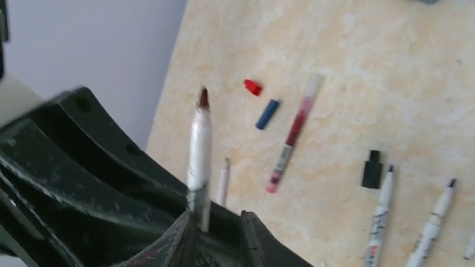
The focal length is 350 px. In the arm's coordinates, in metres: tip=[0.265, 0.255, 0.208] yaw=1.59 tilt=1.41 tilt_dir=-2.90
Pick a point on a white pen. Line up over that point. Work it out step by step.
White pen: at (431, 229)
Spot straight below the gripper: (430, 263)
Gap right in the picture ≈ 0.009 m
Gap up in the picture ≈ 0.023 m
Picture right, in the arm's axes = (cos(yaw), sin(yaw)) = (cos(1.59), sin(1.59)) = (-0.019, 1.000)
Picture up, in the arm's axes = (-sin(yaw), cos(yaw)) = (-1.000, -0.019)
Move = gap right × picture right + gap up × picture up = 0.009 × (-0.019, 1.000) + 0.023 × (-1.000, -0.019) = (-0.023, 0.009) m
New position = tip + move = (0.265, 0.255) + (-0.023, 0.009) = (0.242, 0.264) m
Distance to move = √((-0.023)² + 0.009²) = 0.025 m
Lined up already (within 0.02 m)? 0.025 ≥ 0.02, so no
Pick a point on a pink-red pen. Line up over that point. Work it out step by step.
Pink-red pen: at (316, 79)
Spot straight below the gripper: (430, 263)
Gap right in the picture ≈ -0.071 m
Gap up in the picture ≈ 0.209 m
Picture right, in the arm's axes = (cos(yaw), sin(yaw)) = (cos(1.59), sin(1.59)) = (-0.019, 1.000)
Picture up, in the arm's axes = (-sin(yaw), cos(yaw)) = (-1.000, -0.019)
Move = gap right × picture right + gap up × picture up = -0.071 × (-0.019, 1.000) + 0.209 × (-1.000, -0.019) = (-0.208, -0.075) m
New position = tip + move = (0.265, 0.255) + (-0.208, -0.075) = (0.057, 0.180) m
Distance to move = √((-0.208)² + (-0.075)²) = 0.221 m
Lined up already (within 0.02 m)? 0.221 ≥ 0.02, so no
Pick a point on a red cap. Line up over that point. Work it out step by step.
Red cap: at (251, 85)
Spot straight below the gripper: (430, 263)
Gap right in the picture ≈ -0.165 m
Gap up in the picture ≈ 0.253 m
Picture right, in the arm's axes = (cos(yaw), sin(yaw)) = (cos(1.59), sin(1.59)) = (-0.019, 1.000)
Picture up, in the arm's axes = (-sin(yaw), cos(yaw)) = (-1.000, -0.019)
Move = gap right × picture right + gap up × picture up = -0.165 × (-0.019, 1.000) + 0.253 × (-1.000, -0.019) = (-0.250, -0.170) m
New position = tip + move = (0.265, 0.255) + (-0.250, -0.170) = (0.015, 0.085) m
Distance to move = √((-0.250)² + (-0.170)²) = 0.302 m
Lined up already (within 0.02 m)? 0.302 ≥ 0.02, so no
